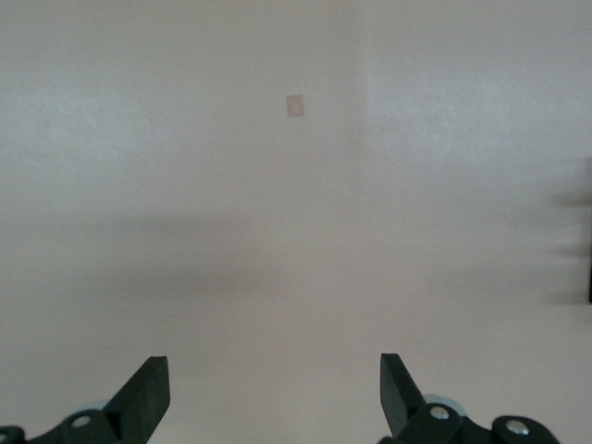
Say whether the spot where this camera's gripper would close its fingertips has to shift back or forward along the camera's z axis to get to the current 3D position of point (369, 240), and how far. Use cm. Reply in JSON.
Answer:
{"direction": "forward", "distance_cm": 37.3}

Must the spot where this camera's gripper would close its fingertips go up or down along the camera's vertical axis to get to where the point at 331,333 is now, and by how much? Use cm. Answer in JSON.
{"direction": "down", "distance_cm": 10.6}

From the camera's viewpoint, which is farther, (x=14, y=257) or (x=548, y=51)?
(x=14, y=257)

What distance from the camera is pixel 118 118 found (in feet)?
1.697

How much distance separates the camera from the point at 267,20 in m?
0.491

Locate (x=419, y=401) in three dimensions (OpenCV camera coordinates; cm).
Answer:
(3.9, 5.7, 11.5)

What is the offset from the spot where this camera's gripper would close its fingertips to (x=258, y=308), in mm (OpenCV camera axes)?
(-53, 66, 395)

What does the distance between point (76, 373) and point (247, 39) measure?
58.9 cm

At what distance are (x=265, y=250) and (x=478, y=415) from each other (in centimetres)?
44.0

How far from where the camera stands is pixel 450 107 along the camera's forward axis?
0.503 meters

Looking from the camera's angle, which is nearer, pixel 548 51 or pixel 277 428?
pixel 548 51

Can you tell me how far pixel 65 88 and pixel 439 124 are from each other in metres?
0.540

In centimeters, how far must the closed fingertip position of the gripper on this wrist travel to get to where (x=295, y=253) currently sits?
38.0

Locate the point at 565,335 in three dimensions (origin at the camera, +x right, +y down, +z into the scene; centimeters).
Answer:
(41.5, 17.0, 55.3)

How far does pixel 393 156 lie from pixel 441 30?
0.180 m

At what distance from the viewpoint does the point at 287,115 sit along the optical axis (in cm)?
51.1

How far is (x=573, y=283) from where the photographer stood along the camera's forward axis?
53.9 centimetres

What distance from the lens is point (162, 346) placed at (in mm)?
573

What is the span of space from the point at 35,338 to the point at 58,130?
335 mm

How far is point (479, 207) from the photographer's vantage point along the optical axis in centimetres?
52.5

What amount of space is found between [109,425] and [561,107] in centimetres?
62.1

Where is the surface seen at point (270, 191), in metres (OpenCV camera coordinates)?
(-0.042, -0.050, 0.529)

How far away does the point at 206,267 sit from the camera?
550 millimetres

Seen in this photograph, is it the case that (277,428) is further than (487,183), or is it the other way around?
(277,428)

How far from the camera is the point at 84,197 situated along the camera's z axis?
0.538m
